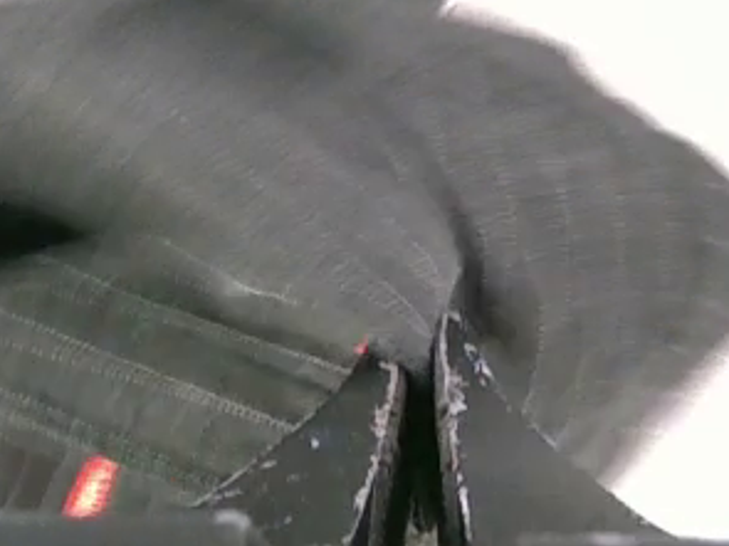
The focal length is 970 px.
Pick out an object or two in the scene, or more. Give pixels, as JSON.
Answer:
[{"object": "shirt", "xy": [275, 147]}]

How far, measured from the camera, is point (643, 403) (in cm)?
26.8

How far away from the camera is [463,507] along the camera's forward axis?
8.2 cm

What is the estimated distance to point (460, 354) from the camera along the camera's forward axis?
127 millimetres

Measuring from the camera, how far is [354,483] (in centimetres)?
8.8

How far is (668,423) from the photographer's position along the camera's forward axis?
0.276 metres

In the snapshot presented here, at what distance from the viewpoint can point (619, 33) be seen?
1.090ft

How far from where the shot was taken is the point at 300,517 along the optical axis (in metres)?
0.078

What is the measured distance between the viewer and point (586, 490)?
0.085 meters
